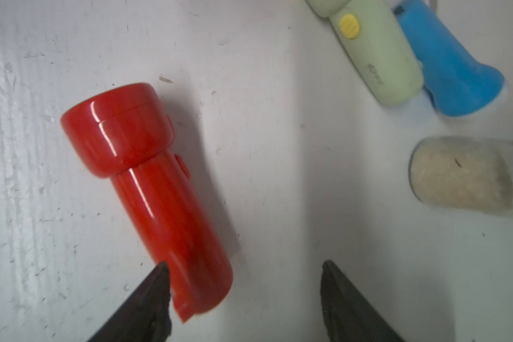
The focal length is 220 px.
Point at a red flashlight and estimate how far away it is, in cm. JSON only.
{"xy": [119, 130], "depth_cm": 10.5}
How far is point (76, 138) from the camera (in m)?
0.10
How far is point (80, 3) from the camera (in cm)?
13.0
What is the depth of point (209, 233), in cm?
12.6
